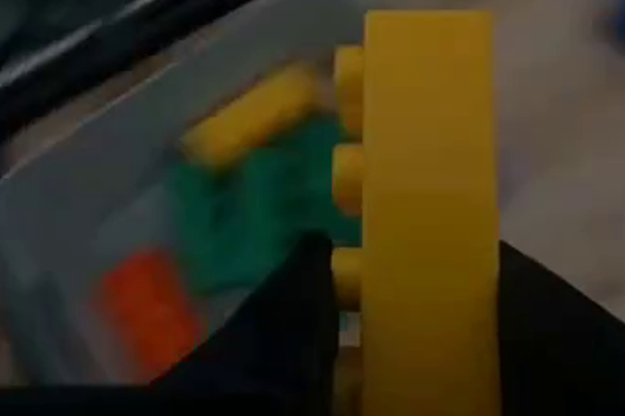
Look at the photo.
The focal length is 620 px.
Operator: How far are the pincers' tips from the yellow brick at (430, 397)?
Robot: Straight-line range from the fingertips to the yellow brick at (430, 397): 1.1 inches.
